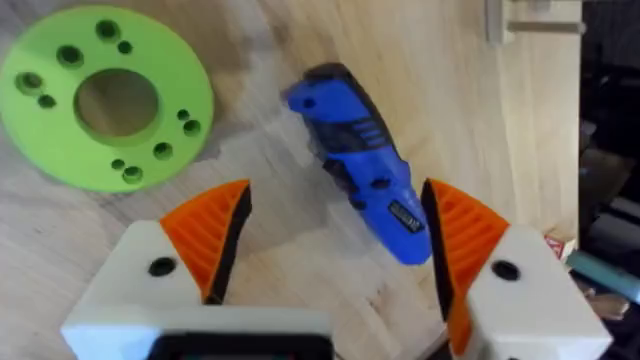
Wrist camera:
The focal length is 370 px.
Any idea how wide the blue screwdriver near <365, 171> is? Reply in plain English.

Somewhere near 4.6 cm.

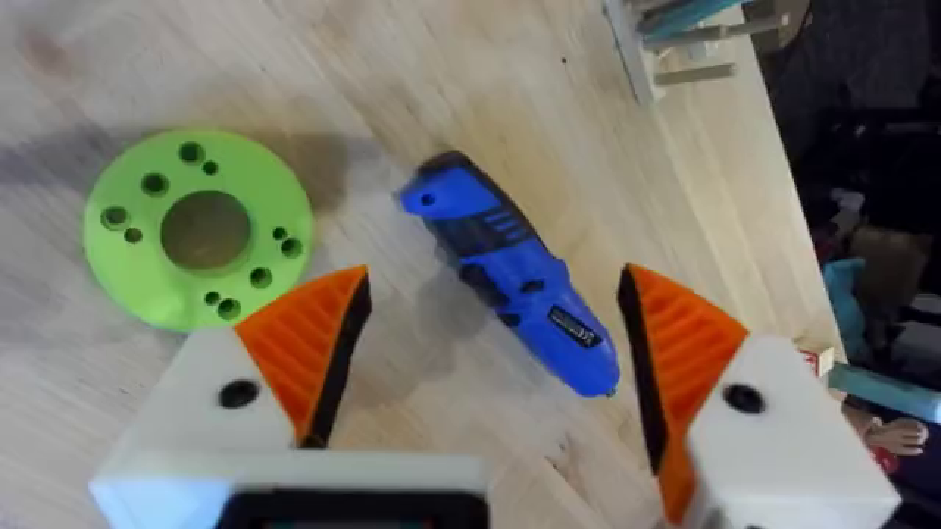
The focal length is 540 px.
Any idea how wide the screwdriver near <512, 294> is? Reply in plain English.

Somewhere near 4.6 cm.

